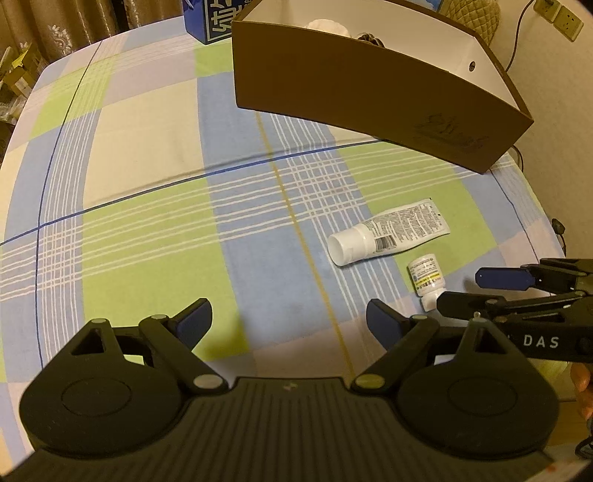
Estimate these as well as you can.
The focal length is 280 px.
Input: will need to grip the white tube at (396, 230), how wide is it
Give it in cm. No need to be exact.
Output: 4 cm
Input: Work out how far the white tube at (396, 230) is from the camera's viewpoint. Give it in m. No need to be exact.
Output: 0.24 m
